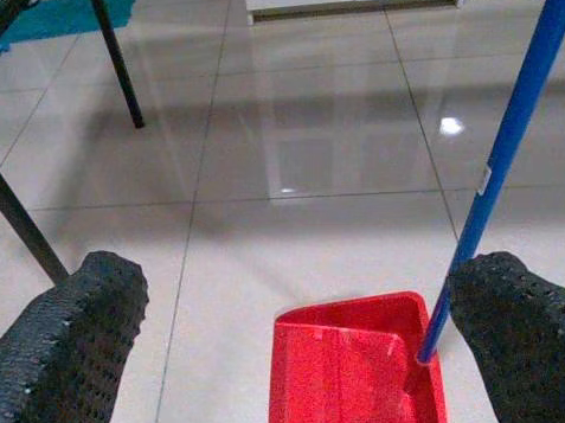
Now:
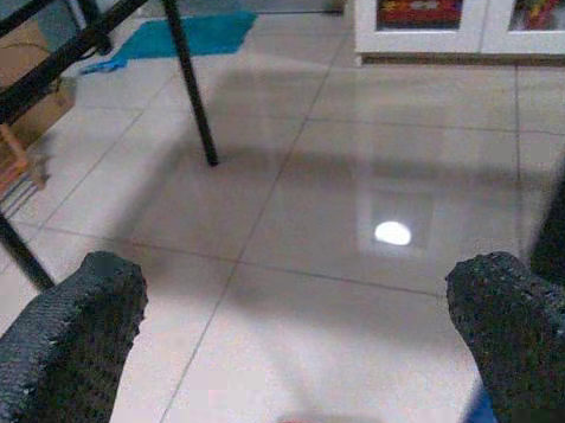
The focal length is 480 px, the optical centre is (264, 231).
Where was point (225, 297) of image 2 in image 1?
[193, 234]
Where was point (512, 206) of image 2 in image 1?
[412, 116]
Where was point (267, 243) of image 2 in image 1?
[216, 182]
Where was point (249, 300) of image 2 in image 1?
[216, 230]
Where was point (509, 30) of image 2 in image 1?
out of view
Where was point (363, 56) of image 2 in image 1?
[253, 14]
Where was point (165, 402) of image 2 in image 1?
[166, 330]
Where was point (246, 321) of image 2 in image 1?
[220, 247]
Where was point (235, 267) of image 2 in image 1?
[193, 207]
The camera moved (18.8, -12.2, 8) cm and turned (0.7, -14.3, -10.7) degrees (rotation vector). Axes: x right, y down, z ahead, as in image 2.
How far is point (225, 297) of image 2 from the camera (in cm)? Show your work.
Match in image 1: (193, 234)
Lens distortion: small
With the camera's turn undone = (193, 234) rotated by (-0.7, 14.3, 10.7) degrees = (313, 238)
Disparity in x = 313 - 225 = 88 px
Pixels from centre = 313 - 264 = 49 px
Depth = (focal length * move right - pixels from centre * move ahead) / disparity = (480 * 18.8 - 49 * 8) / 88 = (9024 - 392) / 88 = 8632 / 88 = 98.1 cm
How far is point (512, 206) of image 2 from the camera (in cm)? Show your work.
Match in image 1: (412, 116)
Lens distortion: small
With the camera's turn undone = (412, 116) rotated by (-0.7, 14.3, 10.7) degrees = (578, 153)
Disparity in x = 578 - 512 = 66 px
Pixels from centre = 578 - 264 = 314 px
Depth = (focal length * move right - pixels from centre * move ahead) / disparity = (480 * 18.8 - 314 * 8) / 66 = (9024 - 2512) / 66 = 6512 / 66 = 98.7 cm
